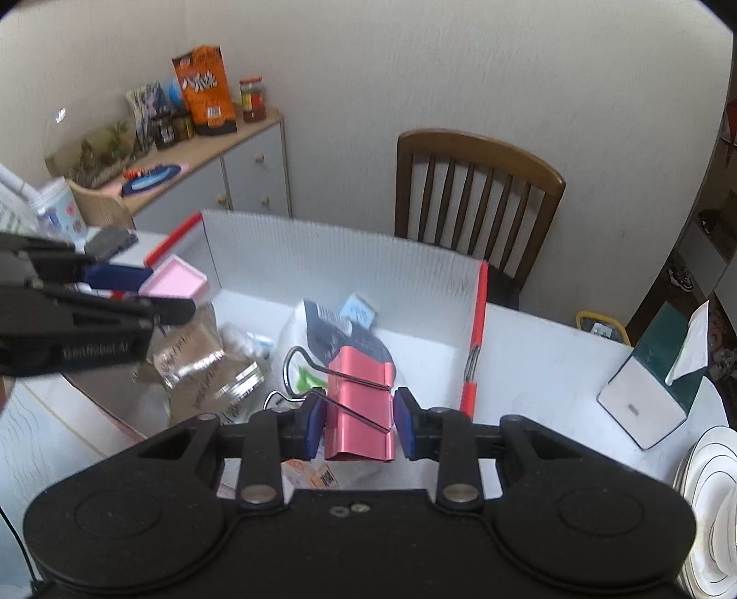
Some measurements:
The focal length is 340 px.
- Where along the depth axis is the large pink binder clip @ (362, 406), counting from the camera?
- about 13.5cm
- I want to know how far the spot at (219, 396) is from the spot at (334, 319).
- about 10.4cm
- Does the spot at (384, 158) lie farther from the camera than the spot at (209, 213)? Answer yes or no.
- yes
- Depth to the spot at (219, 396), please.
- about 22.9cm
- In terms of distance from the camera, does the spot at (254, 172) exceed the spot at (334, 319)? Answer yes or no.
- yes
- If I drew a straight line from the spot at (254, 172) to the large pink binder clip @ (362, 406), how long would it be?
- about 87.3cm
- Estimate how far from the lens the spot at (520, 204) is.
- about 80.7cm
